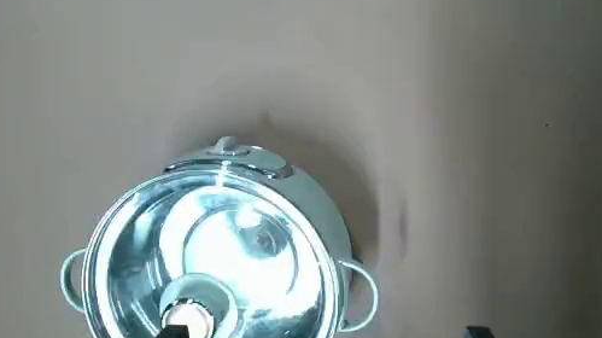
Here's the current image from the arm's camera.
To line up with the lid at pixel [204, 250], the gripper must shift left.
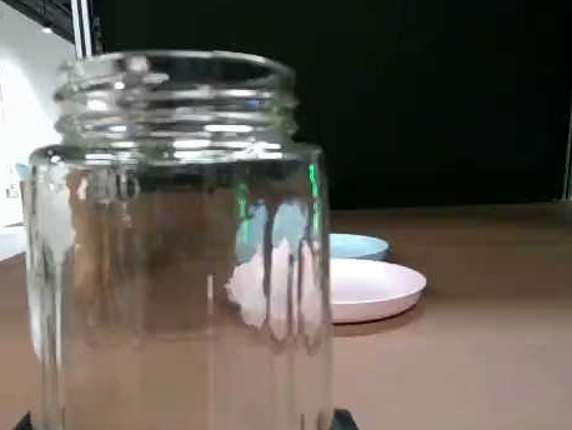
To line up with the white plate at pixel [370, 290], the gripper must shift right.
